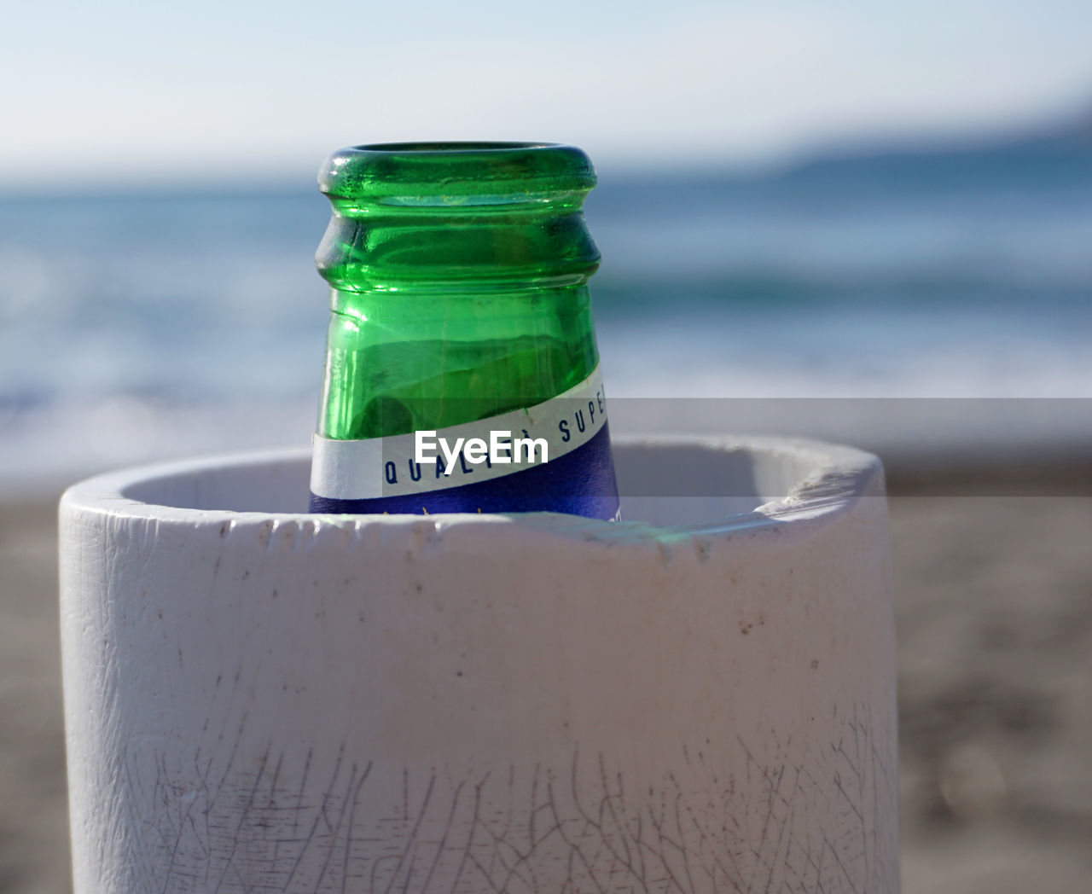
Along whichever side is longest, how long is the container rim at (781, 514)? No need to be exact.

~3 inches

Tell me the distance from the viewpoint to the container rim at (781, 514). No need to be exact.

~7 inches

From end to end, how long is the bottle rim at (456, 171)? No need to be exact.

~1 inch

